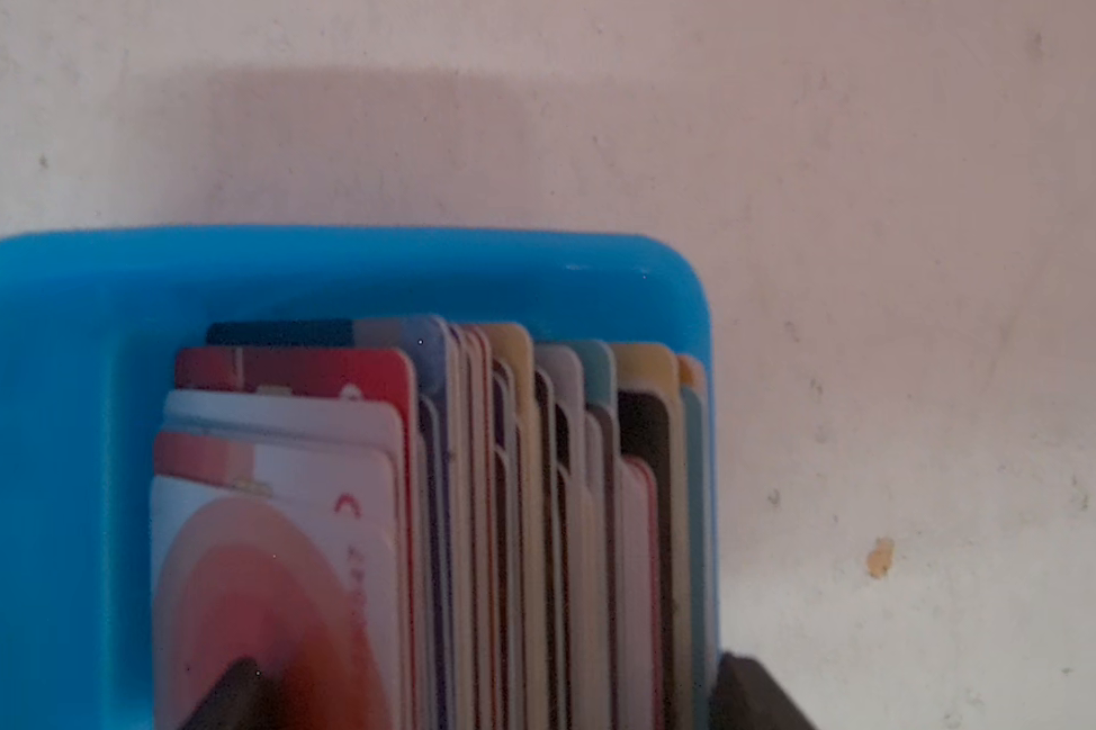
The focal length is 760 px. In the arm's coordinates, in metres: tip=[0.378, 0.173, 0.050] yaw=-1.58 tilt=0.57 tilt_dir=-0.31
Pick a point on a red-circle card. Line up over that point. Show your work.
Red-circle card: pixel (287, 570)
Going straight down, the gripper lands at: (472, 703)
Error right in the picture ≈ -0.022 m
Error up in the picture ≈ 0.017 m
Picture right, in the arm's axes = (cos(yaw), sin(yaw)) = (cos(-1.58), sin(-1.58)) = (-0.009, -1.000)
Picture up, in the arm's axes = (-sin(yaw), cos(yaw)) = (1.000, -0.009)
Move = error right × picture right + error up × picture up = -0.022 × (-0.009, -1.000) + 0.017 × (1.000, -0.009) = (0.017, 0.022) m
Target = tip + move = (0.378, 0.173) + (0.017, 0.022) = (0.395, 0.195) m
Distance to move = √(0.017² + 0.022²) = 0.028 m
Lined up already (within 0.02 m)? 0.028 ≥ 0.02, so no
